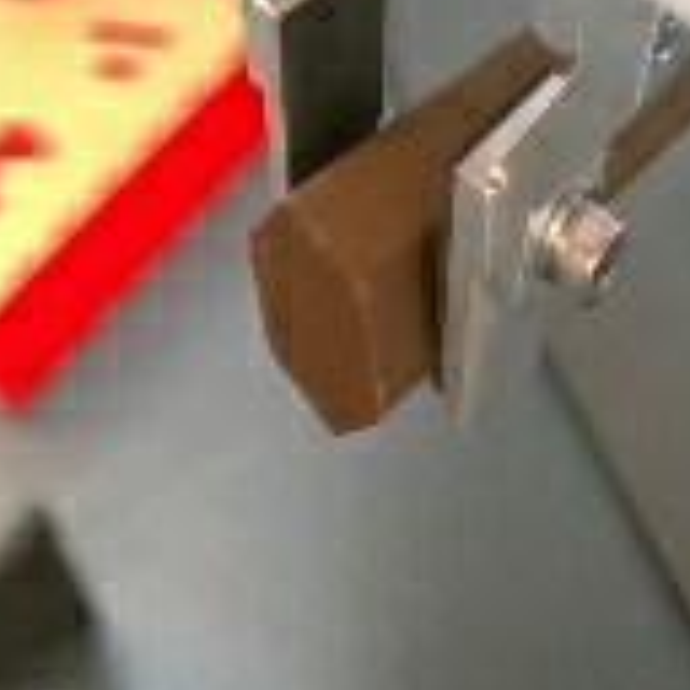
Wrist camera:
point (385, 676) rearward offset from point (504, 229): 0.20 meters
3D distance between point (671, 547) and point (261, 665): 0.16 meters
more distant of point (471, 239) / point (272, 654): point (272, 654)
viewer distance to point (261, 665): 0.31 meters
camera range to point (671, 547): 0.32 meters
